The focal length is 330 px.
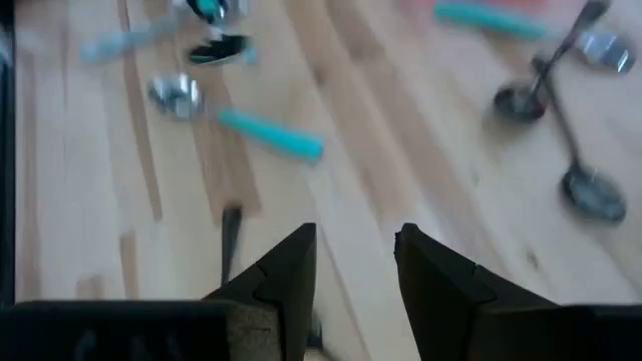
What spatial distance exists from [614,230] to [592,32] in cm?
20.3

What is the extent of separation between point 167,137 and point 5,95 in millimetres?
216

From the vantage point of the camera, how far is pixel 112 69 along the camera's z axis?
36.7cm

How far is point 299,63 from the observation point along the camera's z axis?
344 mm

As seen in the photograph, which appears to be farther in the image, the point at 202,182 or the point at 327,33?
the point at 327,33

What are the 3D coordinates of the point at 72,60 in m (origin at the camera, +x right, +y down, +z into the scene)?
(-0.297, -0.144, 0.379)

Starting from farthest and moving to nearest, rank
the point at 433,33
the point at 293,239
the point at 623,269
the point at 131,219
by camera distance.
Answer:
1. the point at 433,33
2. the point at 131,219
3. the point at 623,269
4. the point at 293,239

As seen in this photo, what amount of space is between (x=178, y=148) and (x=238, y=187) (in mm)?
78

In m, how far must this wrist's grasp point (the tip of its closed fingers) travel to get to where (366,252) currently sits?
0.164

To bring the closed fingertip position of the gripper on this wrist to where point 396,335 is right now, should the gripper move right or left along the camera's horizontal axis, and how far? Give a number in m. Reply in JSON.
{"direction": "right", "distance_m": 0.043}

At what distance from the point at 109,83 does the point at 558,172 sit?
1.506ft

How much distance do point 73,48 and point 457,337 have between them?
498mm

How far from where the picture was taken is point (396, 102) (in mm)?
315

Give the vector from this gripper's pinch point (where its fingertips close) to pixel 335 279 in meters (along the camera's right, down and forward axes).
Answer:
(-0.002, 0.059, 0.153)

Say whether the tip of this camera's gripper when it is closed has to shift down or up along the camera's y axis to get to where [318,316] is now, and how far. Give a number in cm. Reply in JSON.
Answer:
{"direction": "down", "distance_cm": 8.6}

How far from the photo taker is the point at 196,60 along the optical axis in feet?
1.179

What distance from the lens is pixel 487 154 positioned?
0.940 feet

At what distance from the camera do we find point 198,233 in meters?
0.287

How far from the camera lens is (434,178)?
0.930ft

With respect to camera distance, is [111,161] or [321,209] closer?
[321,209]

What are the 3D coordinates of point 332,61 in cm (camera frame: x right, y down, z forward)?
(0.8, -12.7, 34.0)

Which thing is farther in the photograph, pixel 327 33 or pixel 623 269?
pixel 327 33

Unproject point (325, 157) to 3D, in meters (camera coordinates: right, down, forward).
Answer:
(0.001, -0.023, 0.301)

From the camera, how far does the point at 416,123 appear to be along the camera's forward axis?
304mm

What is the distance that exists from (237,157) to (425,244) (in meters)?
0.253

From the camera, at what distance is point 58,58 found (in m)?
0.382

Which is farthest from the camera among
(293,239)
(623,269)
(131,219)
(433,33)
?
(433,33)
